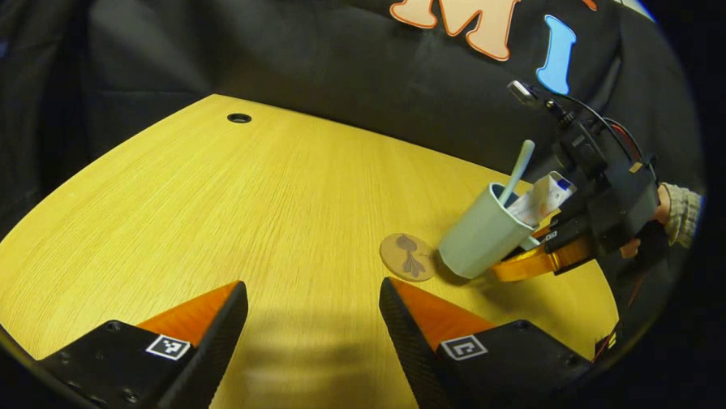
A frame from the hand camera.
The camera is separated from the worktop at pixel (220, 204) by 28.2 centimetres.
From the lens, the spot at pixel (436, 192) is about 51.5 centimetres away.
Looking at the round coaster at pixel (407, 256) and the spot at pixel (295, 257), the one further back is the round coaster at pixel (407, 256).
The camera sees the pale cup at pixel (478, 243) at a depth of 26.9 centimetres.
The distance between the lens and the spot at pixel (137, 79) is 37.0 centimetres.
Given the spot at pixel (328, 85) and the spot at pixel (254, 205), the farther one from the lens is the spot at pixel (328, 85).
